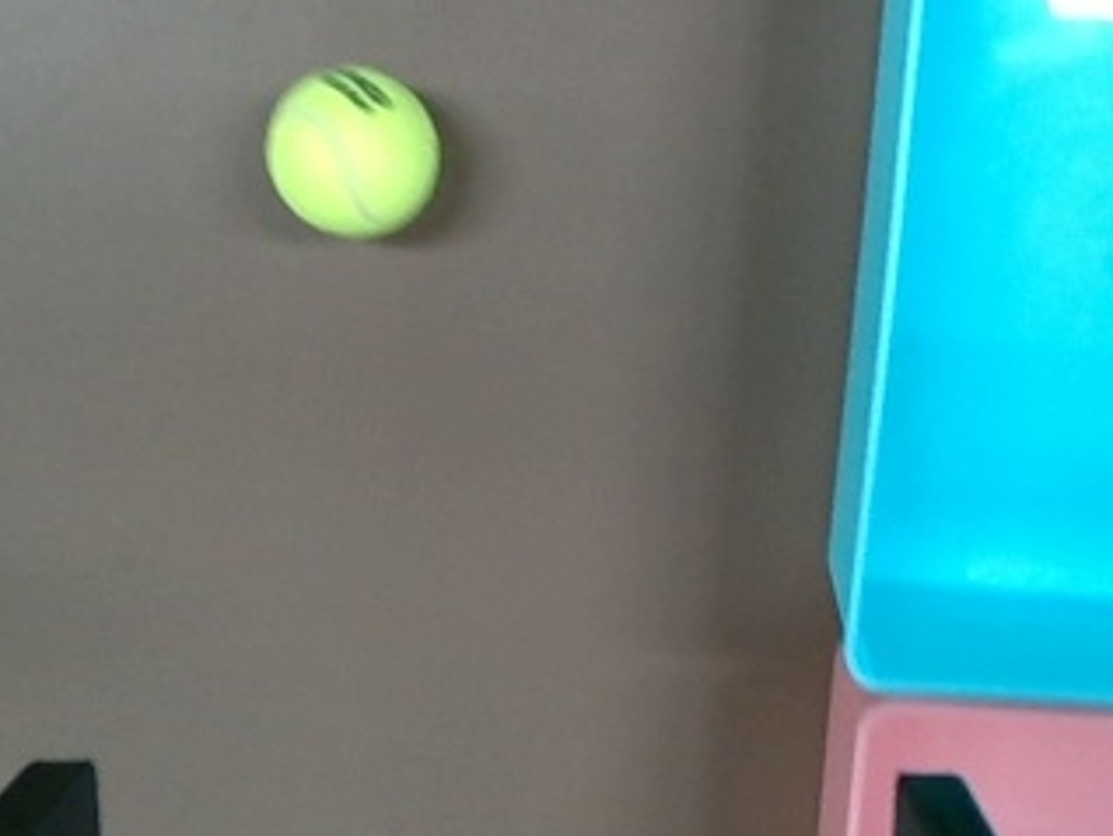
Prompt: Suppose the yellow-green tennis ball seen at (351, 145) gets flicked horizontally so it crosses the whole picture before leaving. Does it go right or left?
Response: right

Prompt: Which way should the yellow-green tennis ball seen at (351, 145) slide to reach the farther side edge of the photo, left or right?
Response: right

